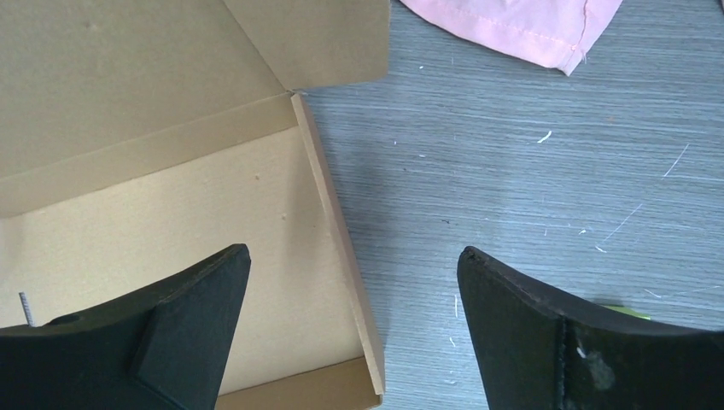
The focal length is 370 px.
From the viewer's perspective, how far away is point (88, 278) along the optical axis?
281mm

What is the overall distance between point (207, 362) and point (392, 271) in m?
0.175

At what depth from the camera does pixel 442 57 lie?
0.266 metres

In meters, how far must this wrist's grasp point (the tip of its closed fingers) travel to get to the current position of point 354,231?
0.121

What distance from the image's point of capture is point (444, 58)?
0.266 meters

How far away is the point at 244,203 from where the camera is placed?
10.79 inches

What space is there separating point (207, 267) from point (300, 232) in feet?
0.513

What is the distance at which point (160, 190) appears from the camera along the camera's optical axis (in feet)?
0.910

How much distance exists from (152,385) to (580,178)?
11.06 inches

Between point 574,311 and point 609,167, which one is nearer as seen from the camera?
point 574,311

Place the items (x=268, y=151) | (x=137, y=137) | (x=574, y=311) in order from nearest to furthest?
(x=574, y=311), (x=137, y=137), (x=268, y=151)

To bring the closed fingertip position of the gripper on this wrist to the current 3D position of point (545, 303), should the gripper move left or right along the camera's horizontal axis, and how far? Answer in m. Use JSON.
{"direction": "right", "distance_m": 0.047}

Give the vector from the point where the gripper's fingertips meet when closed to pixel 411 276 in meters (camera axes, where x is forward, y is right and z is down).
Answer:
(0.120, 0.042, 0.030)

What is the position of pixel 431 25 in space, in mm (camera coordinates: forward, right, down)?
(266, 54, -134)

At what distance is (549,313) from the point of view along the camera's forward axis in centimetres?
8.0

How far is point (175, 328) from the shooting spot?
9.1cm

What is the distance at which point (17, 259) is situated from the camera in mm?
285

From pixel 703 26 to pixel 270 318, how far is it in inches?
14.65

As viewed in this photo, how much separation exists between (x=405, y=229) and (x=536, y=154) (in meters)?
0.108

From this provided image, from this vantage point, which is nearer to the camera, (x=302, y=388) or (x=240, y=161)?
(x=302, y=388)

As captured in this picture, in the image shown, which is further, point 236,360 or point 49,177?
point 236,360

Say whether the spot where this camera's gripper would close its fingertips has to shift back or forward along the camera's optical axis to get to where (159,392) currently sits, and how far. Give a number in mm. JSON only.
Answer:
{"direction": "back", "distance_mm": 66}

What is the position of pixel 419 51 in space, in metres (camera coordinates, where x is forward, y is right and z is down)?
(0.267, 0.045, -0.115)

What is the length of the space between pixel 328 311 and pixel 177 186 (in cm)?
14.7

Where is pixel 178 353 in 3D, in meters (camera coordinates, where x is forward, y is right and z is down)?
(0.092, -0.045, 0.036)

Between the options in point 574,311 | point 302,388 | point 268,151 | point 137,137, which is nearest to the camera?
point 574,311

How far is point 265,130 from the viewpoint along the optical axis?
10.23 inches
